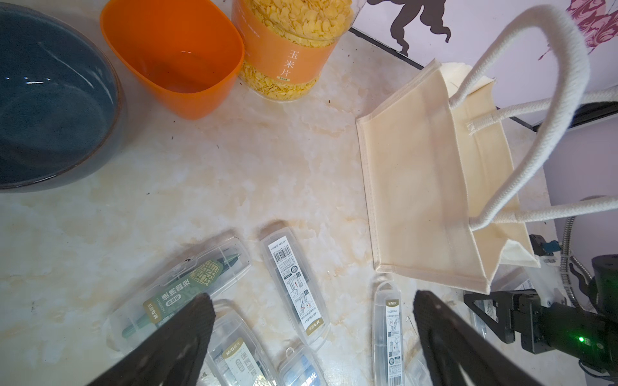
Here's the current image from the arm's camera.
**To center the gripper on the orange cup, go left or right?
A: left B: right**
A

**Which way should you move, and how far in each direction, so you point directly at the dark blue bowl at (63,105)?
A: 25.1 centimetres left; 5.7 centimetres down B: 25.1 centimetres right; 5.7 centimetres up C: 25.1 centimetres left; 5.7 centimetres up D: 25.1 centimetres right; 5.7 centimetres down**
C

**Need the left-right offset of the canvas bag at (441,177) wrt the fingertips.
A: 14.8 centimetres right B: 14.8 centimetres left**
A

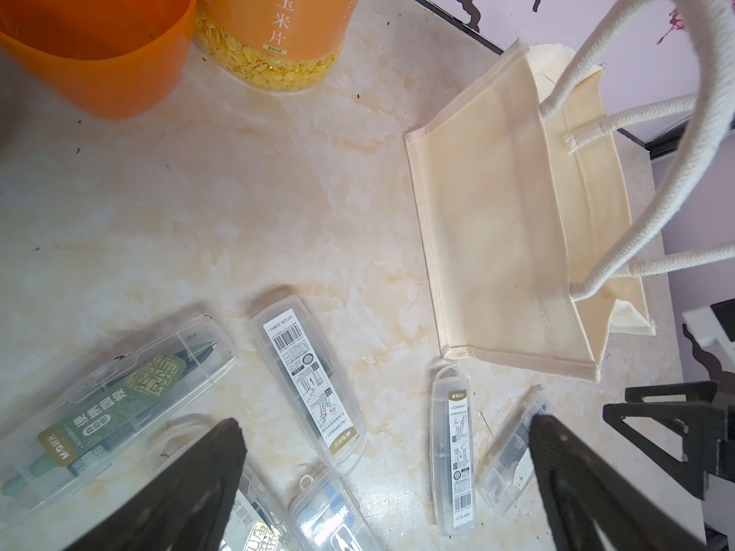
**To center the gripper on the orange cup, go left or right?
A: left B: right**
A

**Which way should you move, and how far in each direction, so you point directly at the canvas bag at (528,230)?
A: 10.9 centimetres right; 0.5 centimetres up B: 10.9 centimetres left; 0.5 centimetres up**
A

